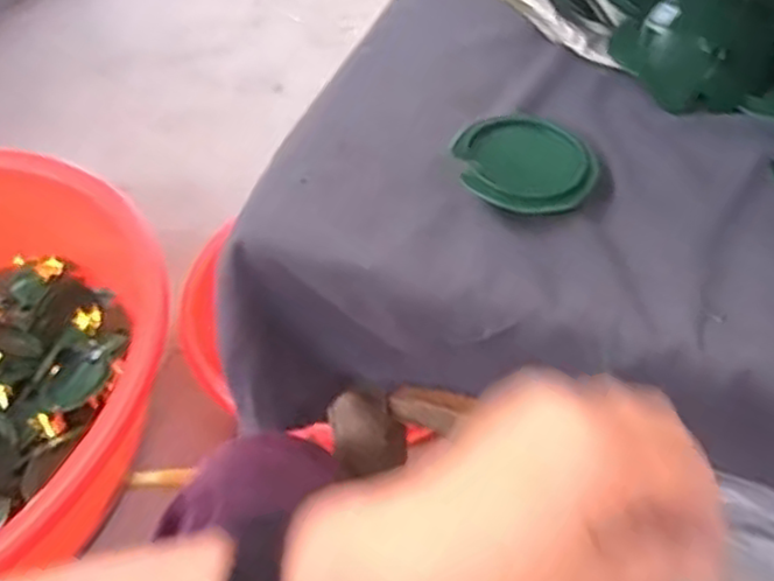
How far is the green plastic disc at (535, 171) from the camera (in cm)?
41.2
